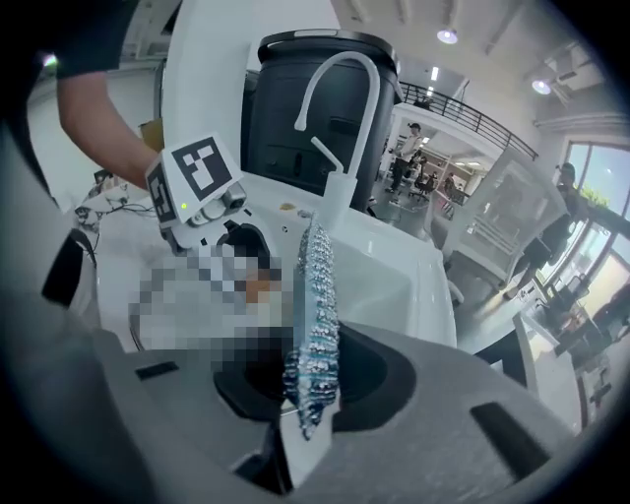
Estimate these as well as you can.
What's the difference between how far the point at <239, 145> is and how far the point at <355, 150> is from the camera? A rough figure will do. 0.26 metres behind.
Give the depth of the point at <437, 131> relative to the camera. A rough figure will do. Maybe 3.37 metres.
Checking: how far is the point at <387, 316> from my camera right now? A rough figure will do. It's about 0.23 metres away.
